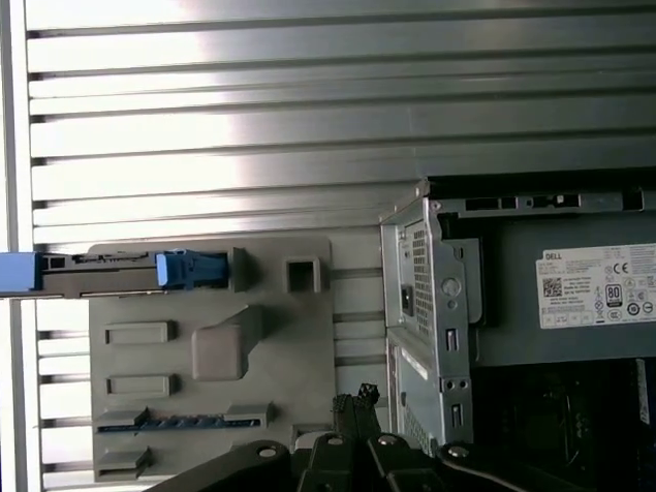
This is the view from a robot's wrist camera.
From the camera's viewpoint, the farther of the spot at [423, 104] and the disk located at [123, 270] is the spot at [423, 104].
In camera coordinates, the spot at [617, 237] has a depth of 0.221 meters.
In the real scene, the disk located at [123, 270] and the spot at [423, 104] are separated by 0.296 meters, point to point.
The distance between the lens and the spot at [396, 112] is 0.382 meters.
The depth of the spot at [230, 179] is 0.377 meters.
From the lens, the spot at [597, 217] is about 0.221 meters away.
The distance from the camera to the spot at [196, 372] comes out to 0.226 meters.
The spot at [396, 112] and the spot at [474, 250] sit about 0.217 meters from each other.
